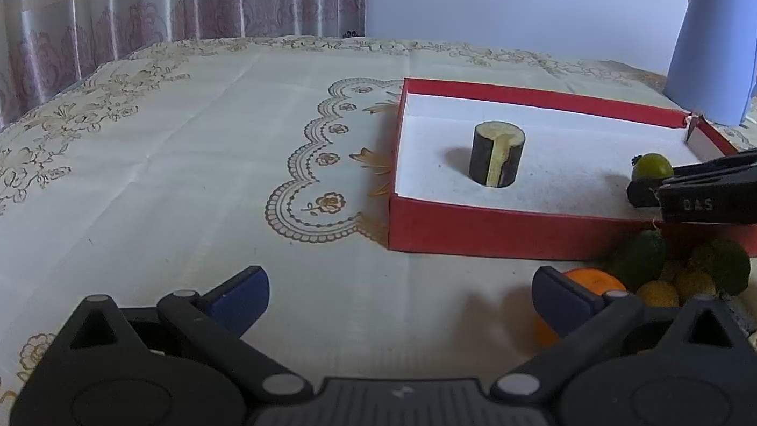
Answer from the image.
From the camera's view, to reach the red box at (441, 211), which way must the blue electric kettle travel horizontally? Return JSON.

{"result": "left"}

To end up at the cut stub, does the blue electric kettle have to move farther from the camera or closer to it? Return JSON.

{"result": "closer"}

If you use the blue electric kettle as a reference, is the cut stub on the left or the right in the photo? Return JSON.

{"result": "left"}

In comparison to the blue electric kettle, how is the red box at (441, 211) placed relative to the camera: farther or closer? Return JSON.

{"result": "closer"}

Can you confirm whether the cut stub is narrower than 1 cm? Return JSON.

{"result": false}

